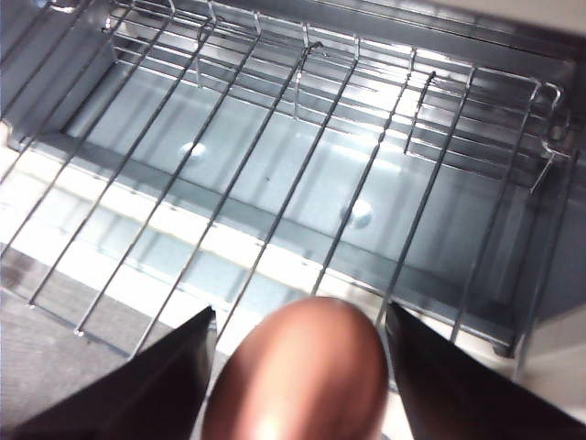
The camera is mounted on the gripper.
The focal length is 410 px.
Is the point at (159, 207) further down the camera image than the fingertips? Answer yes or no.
no
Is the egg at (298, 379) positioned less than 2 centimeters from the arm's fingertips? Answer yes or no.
no
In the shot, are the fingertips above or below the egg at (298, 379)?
above
